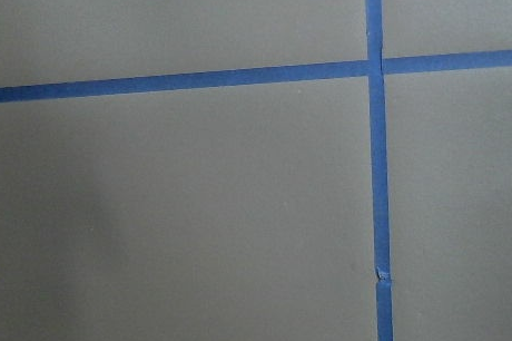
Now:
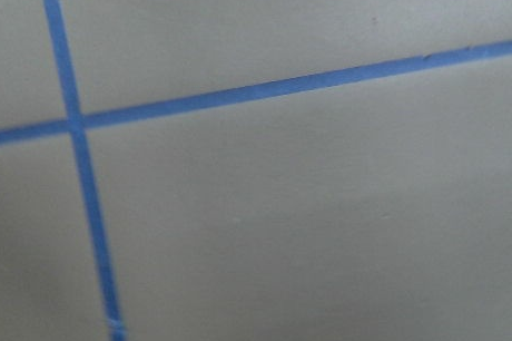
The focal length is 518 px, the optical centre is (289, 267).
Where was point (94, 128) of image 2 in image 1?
[391, 73]
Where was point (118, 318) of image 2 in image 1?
[388, 270]
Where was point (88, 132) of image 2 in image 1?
[386, 76]
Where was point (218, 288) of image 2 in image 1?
[494, 253]
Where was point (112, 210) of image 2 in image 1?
[399, 159]
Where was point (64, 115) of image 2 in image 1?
[366, 56]
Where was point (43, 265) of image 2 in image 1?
[322, 207]
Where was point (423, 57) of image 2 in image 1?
out of view
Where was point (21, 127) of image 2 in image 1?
[321, 66]
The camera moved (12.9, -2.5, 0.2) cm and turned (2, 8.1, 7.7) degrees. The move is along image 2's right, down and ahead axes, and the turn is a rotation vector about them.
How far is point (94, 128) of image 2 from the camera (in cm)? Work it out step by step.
Same point in image 1: (391, 73)
Lens distortion: small
Corrected for the turn = (391, 73) rotated by (-2, -8.1, -7.7) degrees = (291, 89)
Parallax in x = 291 - 94 = 197 px
Pixels from centre = 291 - 289 = 2 px
Depth = (focal length × move right - pixels from centre × move ahead) / parallax = (518 × 12.9 - 2 × 0.2) / 197 = (6682.2 - 0.4) / 197 = 6681.8 / 197 = 33.9 cm
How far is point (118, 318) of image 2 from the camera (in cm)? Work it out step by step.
Same point in image 1: (388, 270)
Lens distortion: small
Corrected for the turn = (388, 270) rotated by (-2, -8.1, -7.7) degrees = (315, 280)
Parallax in x = 315 - 118 = 197 px
Pixels from centre = 315 - 289 = 26 px
Depth = (focal length × move right - pixels from centre × move ahead) / parallax = (518 × 12.9 - 26 × 0.2) / 197 = (6682.2 - 5.2) / 197 = 6677 / 197 = 33.9 cm
